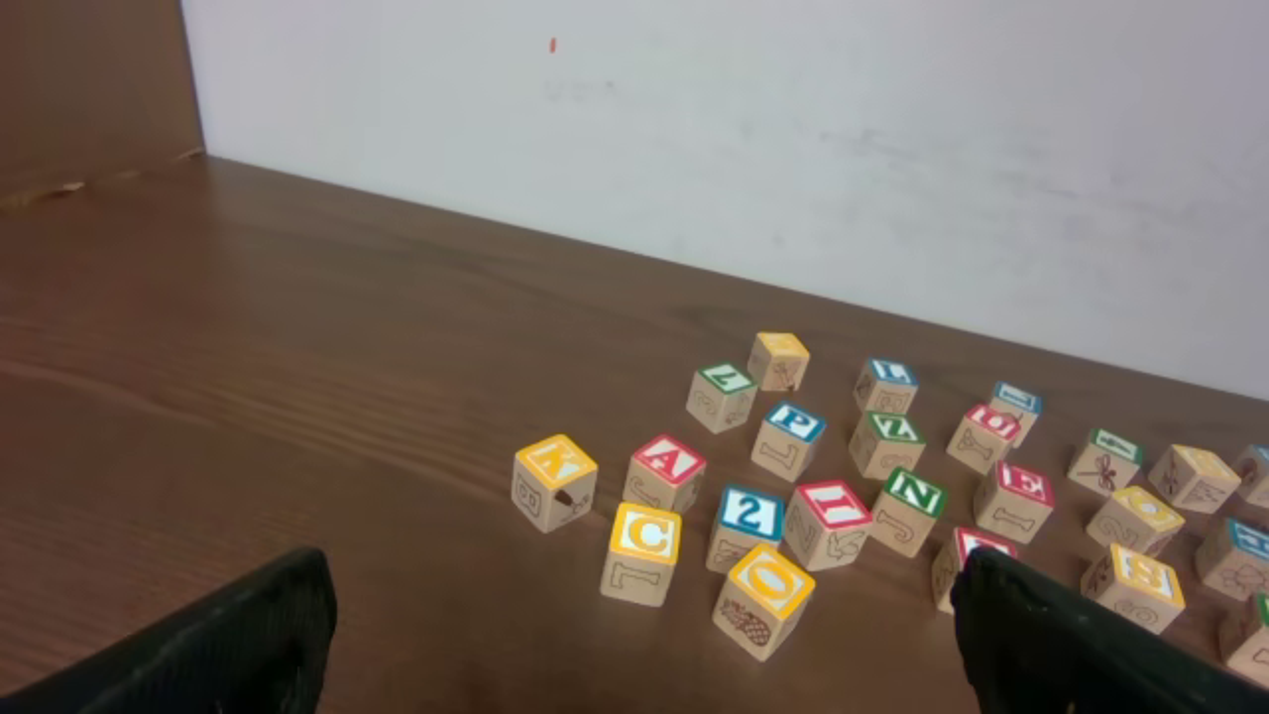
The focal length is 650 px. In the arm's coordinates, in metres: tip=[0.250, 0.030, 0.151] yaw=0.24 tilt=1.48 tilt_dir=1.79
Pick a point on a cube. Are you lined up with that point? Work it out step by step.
Cube: at (768, 586)
Spot straight below the gripper: below the image
Error right in the image ≈ 0.081 m
Error up in the image ≈ 0.118 m
Image right, in the arm's axes = (cos(yaw), sin(yaw)) = (cos(0.24), sin(0.24)) = (0.971, 0.238)
Image up, in the arm's axes = (-sin(yaw), cos(yaw)) = (-0.238, 0.971)
Move = error right * image right + error up * image up = 0.081 * (0.971, 0.238) + 0.118 * (-0.238, 0.971) = (0.051, 0.134) m
Target = tip + move = (0.250, 0.030) + (0.051, 0.134) = (0.301, 0.164) m
Length of the move = sqrt(0.051^2 + 0.134^2) = 0.143 m
Lined up (within 0.02 m)? 0.143 >= 0.02, so no
